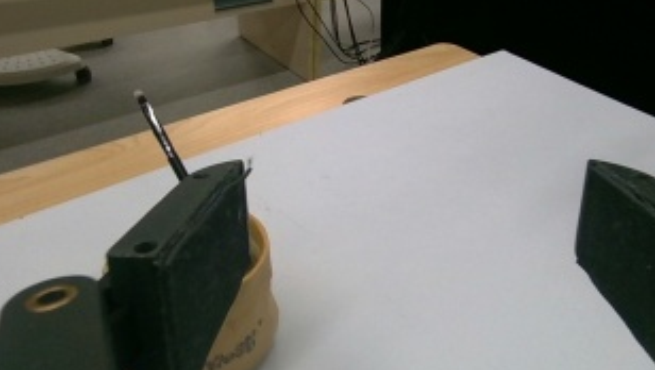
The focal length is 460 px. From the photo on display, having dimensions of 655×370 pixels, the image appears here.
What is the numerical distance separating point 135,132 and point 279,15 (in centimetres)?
72.4

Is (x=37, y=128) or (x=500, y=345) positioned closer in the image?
(x=500, y=345)

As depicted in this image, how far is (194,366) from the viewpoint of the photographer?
76 millimetres

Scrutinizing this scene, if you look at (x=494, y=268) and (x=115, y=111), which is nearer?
(x=494, y=268)

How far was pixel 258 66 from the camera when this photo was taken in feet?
6.283

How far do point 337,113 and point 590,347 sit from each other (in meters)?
0.314

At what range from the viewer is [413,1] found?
1.465 m

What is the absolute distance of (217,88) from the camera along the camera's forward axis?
5.780 ft

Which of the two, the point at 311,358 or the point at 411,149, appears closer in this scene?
the point at 311,358

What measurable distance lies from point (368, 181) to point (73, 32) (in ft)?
3.937

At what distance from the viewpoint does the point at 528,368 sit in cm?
27.1

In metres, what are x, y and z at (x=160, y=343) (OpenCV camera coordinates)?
(-0.024, 0.022, 0.069)

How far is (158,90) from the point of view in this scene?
1733 mm

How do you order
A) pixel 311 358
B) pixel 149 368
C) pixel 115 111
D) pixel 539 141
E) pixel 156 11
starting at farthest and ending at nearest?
pixel 115 111
pixel 156 11
pixel 539 141
pixel 311 358
pixel 149 368

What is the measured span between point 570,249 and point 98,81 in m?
1.802

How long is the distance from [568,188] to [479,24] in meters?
1.236

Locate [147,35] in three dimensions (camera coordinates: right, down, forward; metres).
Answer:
(-0.804, -0.677, 2.114)

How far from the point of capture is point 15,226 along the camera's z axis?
351 millimetres

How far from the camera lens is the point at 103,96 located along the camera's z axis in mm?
1680

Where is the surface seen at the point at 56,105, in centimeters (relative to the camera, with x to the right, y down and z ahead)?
(-91.4, -27.3, 162.7)

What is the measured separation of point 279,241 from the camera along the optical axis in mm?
349

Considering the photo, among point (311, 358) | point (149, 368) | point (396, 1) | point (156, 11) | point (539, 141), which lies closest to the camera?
point (149, 368)

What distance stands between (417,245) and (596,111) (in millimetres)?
327
